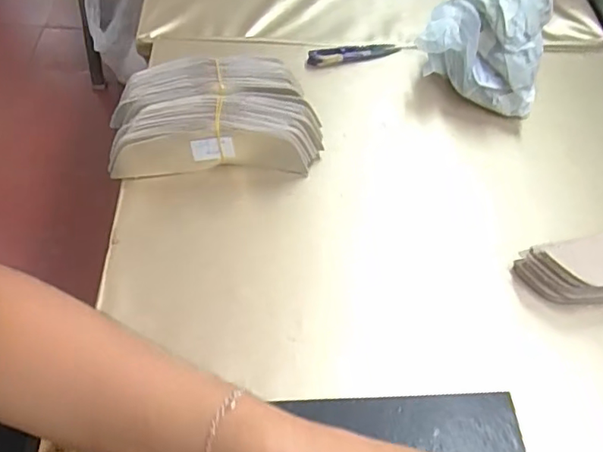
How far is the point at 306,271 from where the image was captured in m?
0.438

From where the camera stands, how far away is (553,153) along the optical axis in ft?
1.745

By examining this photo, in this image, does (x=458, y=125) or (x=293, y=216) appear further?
(x=458, y=125)

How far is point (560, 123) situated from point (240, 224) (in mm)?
333

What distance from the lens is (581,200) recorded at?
50.4 centimetres

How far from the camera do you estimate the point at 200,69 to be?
0.488 metres

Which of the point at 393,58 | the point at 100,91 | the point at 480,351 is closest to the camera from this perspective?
the point at 480,351

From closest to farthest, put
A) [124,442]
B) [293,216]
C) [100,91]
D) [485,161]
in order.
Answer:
[124,442] < [293,216] < [485,161] < [100,91]

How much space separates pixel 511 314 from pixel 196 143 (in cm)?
28.5

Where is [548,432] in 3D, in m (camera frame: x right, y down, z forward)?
(0.168, 0.141, 0.380)

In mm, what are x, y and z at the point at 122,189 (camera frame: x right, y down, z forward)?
(-153, -31, 475)

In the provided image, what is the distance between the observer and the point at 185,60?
0.496 metres

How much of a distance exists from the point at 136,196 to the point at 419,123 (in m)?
0.281

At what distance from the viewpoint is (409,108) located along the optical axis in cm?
56.2

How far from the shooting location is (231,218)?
470mm

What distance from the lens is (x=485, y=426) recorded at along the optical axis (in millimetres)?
360

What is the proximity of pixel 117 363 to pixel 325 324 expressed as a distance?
0.180m

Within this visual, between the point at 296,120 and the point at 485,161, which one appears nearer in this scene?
the point at 296,120

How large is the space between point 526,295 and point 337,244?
154 mm

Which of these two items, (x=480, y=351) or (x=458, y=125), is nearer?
(x=480, y=351)

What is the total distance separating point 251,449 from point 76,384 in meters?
0.091

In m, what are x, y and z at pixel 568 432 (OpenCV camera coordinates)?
(0.183, 0.142, 0.382)

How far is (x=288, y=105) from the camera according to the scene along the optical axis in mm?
479
